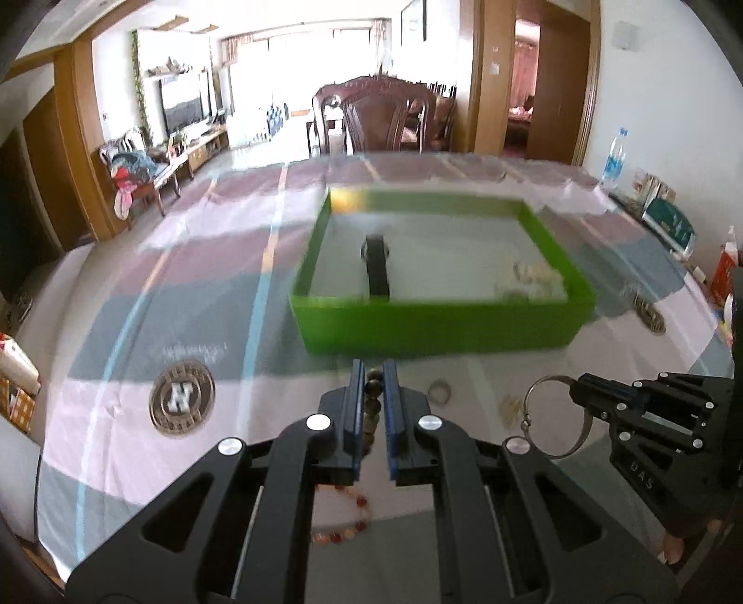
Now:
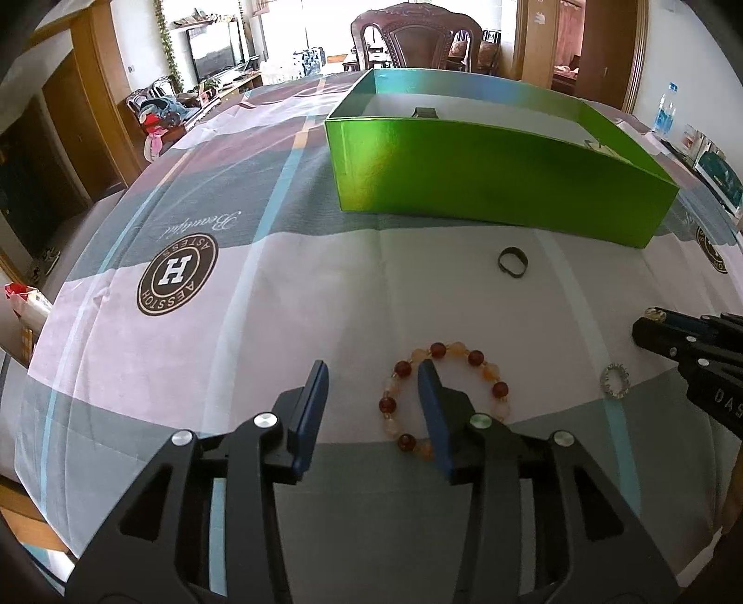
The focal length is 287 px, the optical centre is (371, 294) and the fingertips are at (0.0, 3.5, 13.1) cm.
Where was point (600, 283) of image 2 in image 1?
[517, 396]
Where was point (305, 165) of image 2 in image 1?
[274, 296]
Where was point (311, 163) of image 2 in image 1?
[279, 294]
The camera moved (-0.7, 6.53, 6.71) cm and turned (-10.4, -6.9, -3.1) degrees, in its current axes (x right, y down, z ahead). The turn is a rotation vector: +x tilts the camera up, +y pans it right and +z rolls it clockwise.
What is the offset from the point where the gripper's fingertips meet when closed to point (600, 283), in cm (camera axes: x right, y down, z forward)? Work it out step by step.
Match in image 1: (517, 396)
Lens distortion: too large to triangulate
Depth ≈ 15.2 cm
Right of the camera ≈ 15.9 cm
Down from the camera ≈ -0.8 cm
From the fingertips = (right, down, depth) − fingertips = (15.9, -0.8, 15.2) − (0.0, 3.5, 13.1) = (15.9, -4.3, 2.1) cm
Between the fingers? no
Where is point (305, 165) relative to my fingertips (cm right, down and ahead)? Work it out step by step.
Match in image 1: (274, 296)
Lens distortion: too large to triangulate
Depth ≈ 25.3 cm
Right of the camera ≈ -6.5 cm
Down from the camera ≈ -12.5 cm
From the fingertips = (right, down, depth) − fingertips = (-6.5, -12.5, 25.3) − (0.0, 3.5, 13.1) = (-6.5, -16.0, 12.2) cm
Between the fingers? no
